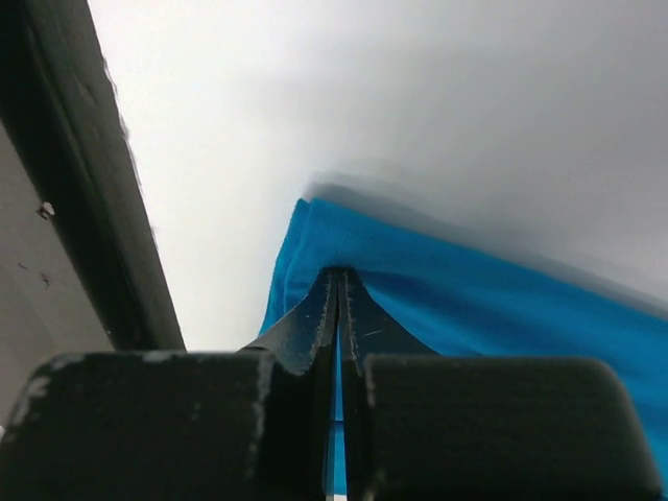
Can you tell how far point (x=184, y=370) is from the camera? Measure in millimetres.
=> 38 mm
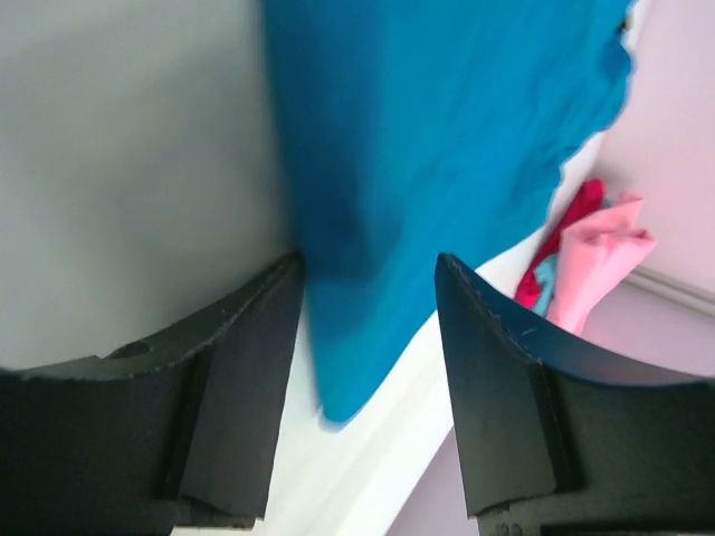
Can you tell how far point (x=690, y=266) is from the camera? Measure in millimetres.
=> 540 mm
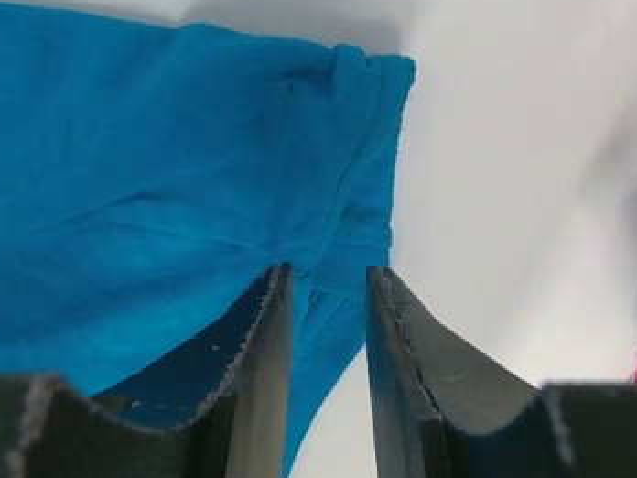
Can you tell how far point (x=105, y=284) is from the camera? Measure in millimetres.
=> 187 mm
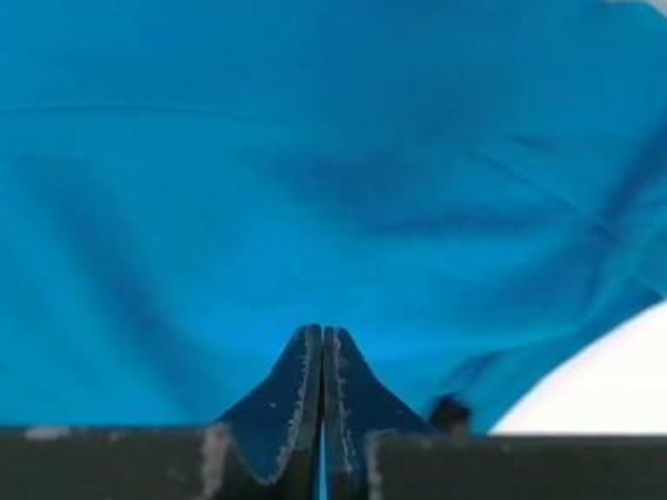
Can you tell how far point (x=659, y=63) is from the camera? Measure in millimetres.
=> 181 mm
